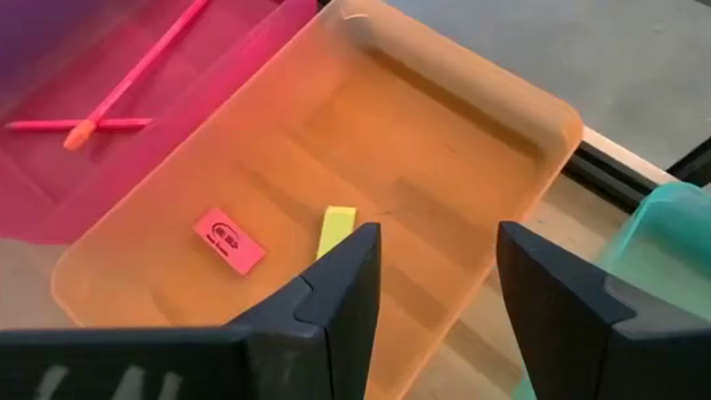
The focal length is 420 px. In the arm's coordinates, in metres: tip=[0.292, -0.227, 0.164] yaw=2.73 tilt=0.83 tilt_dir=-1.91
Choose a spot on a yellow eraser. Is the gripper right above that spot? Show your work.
Yellow eraser: at (339, 216)
Where the gripper would land: (443, 319)
Gap right in the image ≈ -0.068 m
Gap up in the image ≈ 0.066 m
Image right, in the arm's axes = (cos(yaw), sin(yaw)) = (cos(2.73), sin(2.73)) = (-0.916, 0.400)
Image up, in the arm's axes = (-sin(yaw), cos(yaw)) = (-0.400, -0.916)
Move = gap right × image right + gap up × image up = -0.068 × (-0.916, 0.400) + 0.066 × (-0.400, -0.916) = (0.036, -0.088) m
New position = tip + move = (0.292, -0.227) + (0.036, -0.088) = (0.328, -0.315) m
Distance to move = √(0.036² + (-0.088)²) = 0.095 m
Lined up (within 0.02 m)? 0.095 ≥ 0.02, so no
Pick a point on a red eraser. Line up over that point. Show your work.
Red eraser: at (221, 233)
Where the gripper would land: (443, 319)
Gap right in the image ≈ -0.149 m
Gap up in the image ≈ 0.054 m
Image right, in the arm's axes = (cos(yaw), sin(yaw)) = (cos(2.73), sin(2.73)) = (-0.916, 0.400)
Image up, in the arm's axes = (-sin(yaw), cos(yaw)) = (-0.400, -0.916)
Move = gap right × image right + gap up × image up = -0.149 × (-0.916, 0.400) + 0.054 × (-0.400, -0.916) = (0.115, -0.109) m
New position = tip + move = (0.292, -0.227) + (0.115, -0.109) = (0.407, -0.336) m
Distance to move = √(0.115² + (-0.109)²) = 0.158 m
Lined up before moving (within 0.02 m)? 0.158 ≥ 0.02, so no
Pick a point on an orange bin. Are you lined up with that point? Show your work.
Orange bin: at (380, 125)
Where the gripper would land: (443, 319)
Gap right in the image ≈ -0.044 m
Gap up in the image ≈ 0.140 m
Image right, in the arm's axes = (cos(yaw), sin(yaw)) = (cos(2.73), sin(2.73)) = (-0.916, 0.400)
Image up, in the arm's axes = (-sin(yaw), cos(yaw)) = (-0.400, -0.916)
Move = gap right × image right + gap up × image up = -0.044 × (-0.916, 0.400) + 0.140 × (-0.400, -0.916) = (-0.016, -0.146) m
New position = tip + move = (0.292, -0.227) + (-0.016, -0.146) = (0.276, -0.373) m
Distance to move = √((-0.016)² + (-0.146)²) = 0.147 m
Lined up (within 0.02 m)? 0.147 ≥ 0.02, so no
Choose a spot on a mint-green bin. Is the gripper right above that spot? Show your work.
Mint-green bin: at (692, 251)
Where the gripper would land: (443, 319)
Gap right in the image ≈ 0.157 m
Gap up in the image ≈ 0.039 m
Image right, in the arm's axes = (cos(yaw), sin(yaw)) = (cos(2.73), sin(2.73)) = (-0.916, 0.400)
Image up, in the arm's axes = (-sin(yaw), cos(yaw)) = (-0.400, -0.916)
Move = gap right × image right + gap up × image up = 0.157 × (-0.916, 0.400) + 0.039 × (-0.400, -0.916) = (-0.159, 0.027) m
New position = tip + move = (0.292, -0.227) + (-0.159, 0.027) = (0.133, -0.200) m
Distance to move = √((-0.159)² + 0.027²) = 0.161 m
Lined up (within 0.02 m)? 0.161 ≥ 0.02, so no
